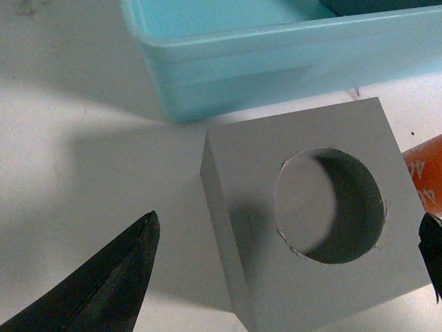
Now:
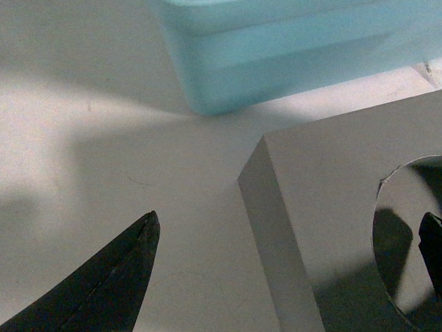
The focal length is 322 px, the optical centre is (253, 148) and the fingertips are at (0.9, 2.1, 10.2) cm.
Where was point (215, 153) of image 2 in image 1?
[184, 151]
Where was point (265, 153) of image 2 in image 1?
[208, 140]
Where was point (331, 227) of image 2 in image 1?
[247, 187]
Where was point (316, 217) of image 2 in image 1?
[237, 180]
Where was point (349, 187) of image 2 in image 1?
[261, 164]
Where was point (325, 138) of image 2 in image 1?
[249, 132]
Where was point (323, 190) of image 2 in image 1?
[244, 164]
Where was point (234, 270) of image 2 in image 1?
[193, 241]
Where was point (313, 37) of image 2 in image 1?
[253, 66]
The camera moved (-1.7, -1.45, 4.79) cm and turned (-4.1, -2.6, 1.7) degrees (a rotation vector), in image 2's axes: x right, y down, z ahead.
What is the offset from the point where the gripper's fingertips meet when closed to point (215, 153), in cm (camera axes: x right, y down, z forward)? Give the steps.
Match in image 1: (184, 151)
Lens distortion: small
Without the rotation = (184, 151) rotated by (4.1, 2.6, -1.7) degrees = (199, 130)
Parallax in y = 130 - 153 = -23 px
Pixels from centre = 130 - 148 = -18 px
Depth = (focal length * move down - pixels from centre * move ahead) / parallax = (322 * (-1.45) - (-18) * 4.79) / (-23) = (-466.9 - (-86.22)) / (-23) = -380.68 / (-23) = 16.6 cm
Right of the camera = (x - centre x) * depth / focal length = (215 - 253) * 16.6 / 322 = -2.0 cm
Down from the camera = (y - centre y) * depth / focal length = (153 - 148) * 16.6 / 322 = 0.3 cm
From the fingertips = (right, down, depth) - fingertips = (-2.0, 0.3, 16.6) - (0.9, 2.1, 10.2) = (-2.9, -1.8, 6.4) cm
If I closed now, would that point be between the fingertips? no
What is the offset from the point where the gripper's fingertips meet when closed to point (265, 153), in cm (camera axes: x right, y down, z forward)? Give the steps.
Match in image 1: (208, 140)
Lens distortion: small
Without the rotation = (208, 140) rotated by (4.1, 2.6, -1.7) degrees = (222, 118)
Parallax in x = 222 - 265 = -43 px
Pixels from centre = 222 - 253 = -31 px
Depth = (focal length * move right - pixels from centre * move ahead) / parallax = (322 * (-1.7) - (-31) * 4.79) / (-43) = (-547.4 - (-148.49)) / (-43) = -398.91 / (-43) = 9.3 cm
Right of the camera = (x - centre x) * depth / focal length = (265 - 253) * 9.3 / 322 = 0.3 cm
Down from the camera = (y - centre y) * depth / focal length = (153 - 148) * 9.3 / 322 = 0.1 cm
From the fingertips = (right, down, depth) - fingertips = (0.3, 0.1, 9.3) - (0.9, 2.1, 10.2) = (-0.6, -2.0, -0.9) cm
If I closed now, would that point be between the fingertips? no
